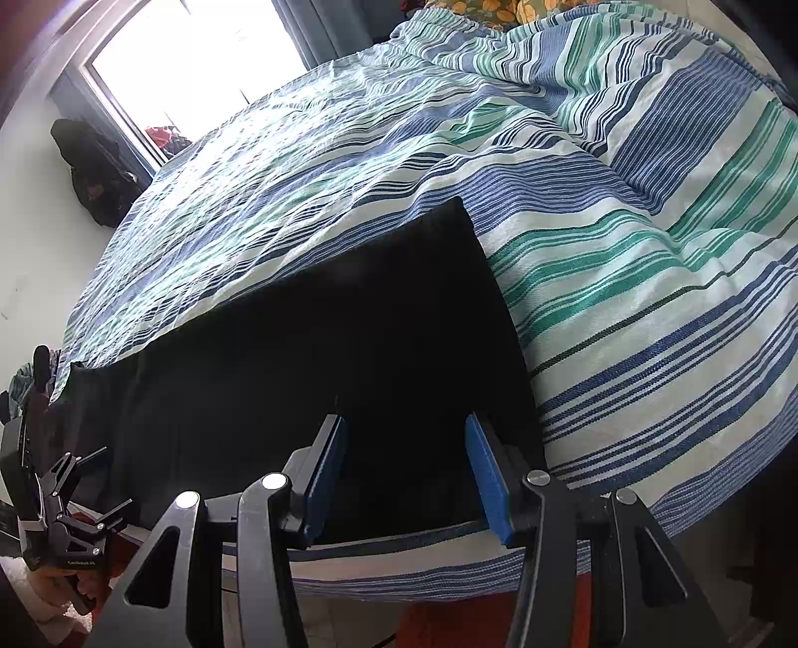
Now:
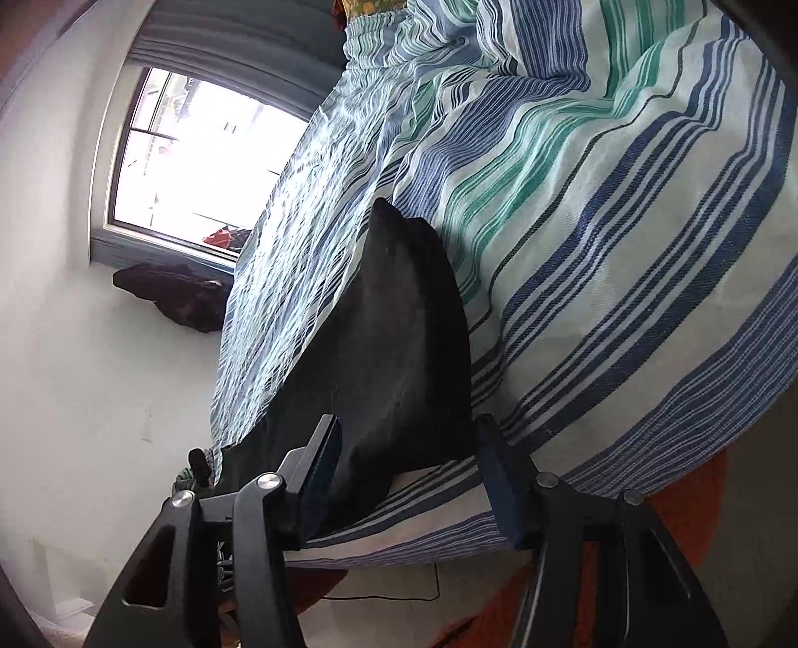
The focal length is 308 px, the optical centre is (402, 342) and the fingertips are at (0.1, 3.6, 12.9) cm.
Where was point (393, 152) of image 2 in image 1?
[430, 144]
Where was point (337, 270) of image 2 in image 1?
[305, 226]
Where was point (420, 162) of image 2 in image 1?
[477, 173]
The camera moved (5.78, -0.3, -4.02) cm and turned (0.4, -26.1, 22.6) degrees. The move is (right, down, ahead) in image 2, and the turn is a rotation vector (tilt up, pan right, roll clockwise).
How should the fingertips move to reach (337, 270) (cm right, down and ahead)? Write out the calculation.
Match in image 1: (305, 226)
Lens distortion: too large to triangulate
Depth by eye ≈ 27.4 cm
Right of the camera ≈ -6.0 cm
Down from the camera ≈ -6.6 cm
Offset = (right, down, depth) − fingertips = (-6.0, -6.6, 27.4) − (0.1, 3.6, 12.9) = (-6.1, -10.2, 14.5) cm
If I closed now, would that point be between the fingertips? no
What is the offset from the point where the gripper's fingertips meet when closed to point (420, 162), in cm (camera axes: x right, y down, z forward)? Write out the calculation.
Match in image 1: (477, 173)
Lens distortion: noticeable, but triangulation still works here
Without the rotation = (477, 173) rotated by (-0.4, 26.1, -22.6) degrees = (558, 95)
Disparity in x = 558 − 420 = 138 px
Pixels from centre = 558 − 402 = 156 px
Depth = (focal length × move right − pixels from centre × move ahead) / disparity = (308 × 5.78 − 156 × (-4.02)) / 138 = (1780.24 − (-627.12)) / 138 = 2407.36 / 138 = 17.4 cm
Right of the camera ≈ 1.2 cm
Down from the camera ≈ -11.6 cm
Offset = (right, down, depth) − fingertips = (1.2, -11.6, 17.4) − (0.1, 3.6, 12.9) = (1.1, -15.2, 4.5) cm
If I closed now, would that point be between the fingertips? no
